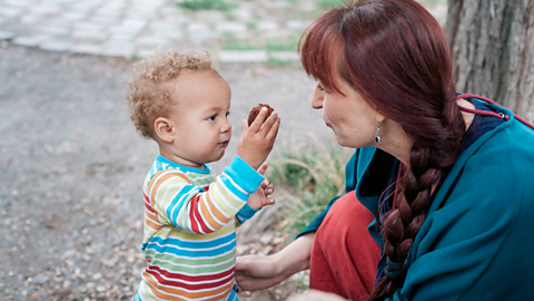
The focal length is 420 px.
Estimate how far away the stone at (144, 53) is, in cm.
537.5
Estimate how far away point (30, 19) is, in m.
6.178
